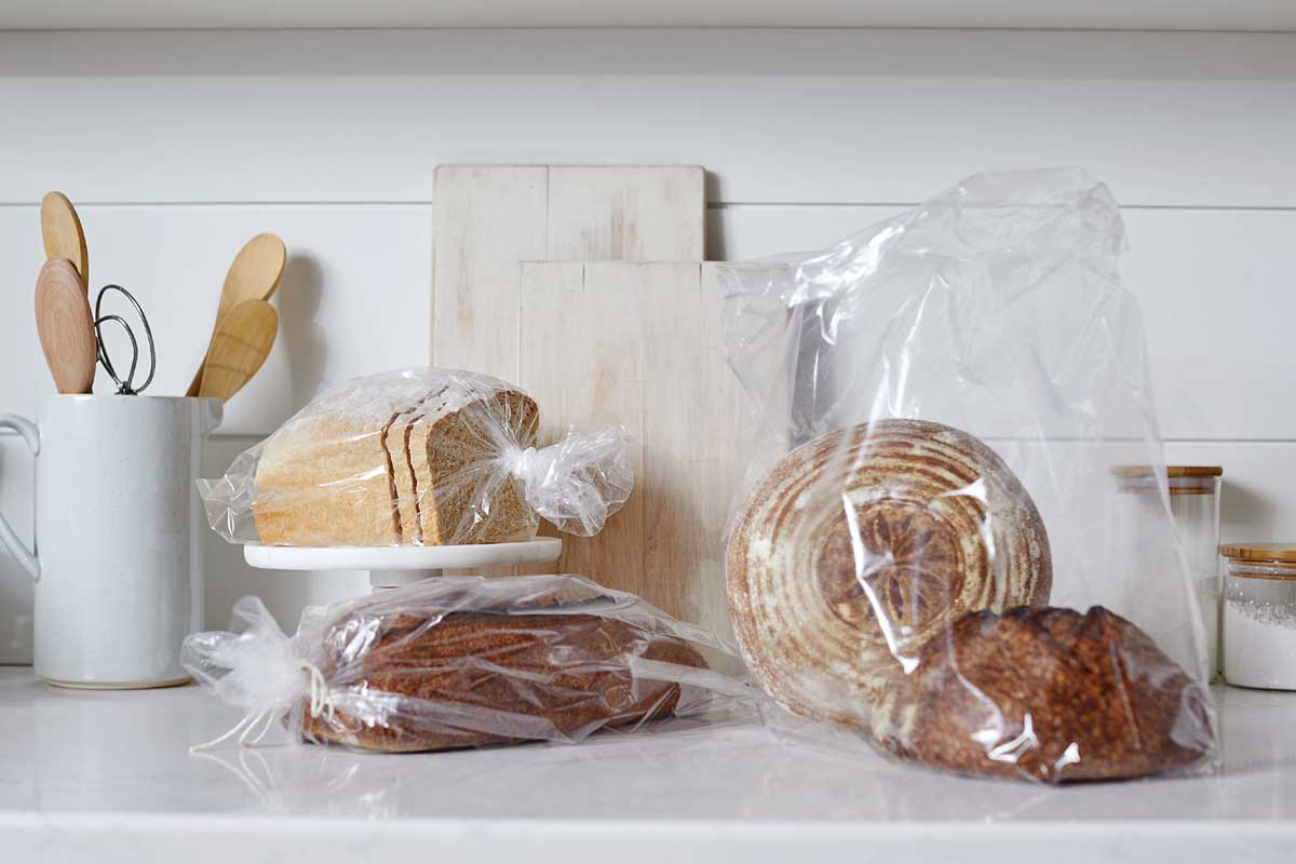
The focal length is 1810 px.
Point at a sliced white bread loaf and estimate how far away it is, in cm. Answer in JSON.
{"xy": [397, 466], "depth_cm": 134.9}
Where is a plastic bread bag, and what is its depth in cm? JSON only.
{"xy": [963, 491], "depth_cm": 119.6}
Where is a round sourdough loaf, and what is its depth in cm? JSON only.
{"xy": [1048, 700], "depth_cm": 109.3}
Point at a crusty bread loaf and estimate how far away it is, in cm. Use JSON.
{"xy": [485, 677], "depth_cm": 120.3}
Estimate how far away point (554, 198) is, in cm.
161.7
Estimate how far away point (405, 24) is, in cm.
164.1
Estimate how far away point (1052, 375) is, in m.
1.251
